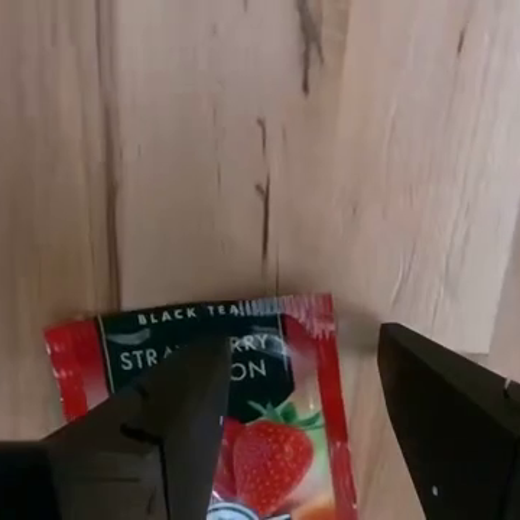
Input: Tell me the up/down offset of the red strawberry sachet @ column 270, row 458 relative to the end effector's line of sight in the wrist image. Report lengths in cm. Positive means down.
Output: 2.4
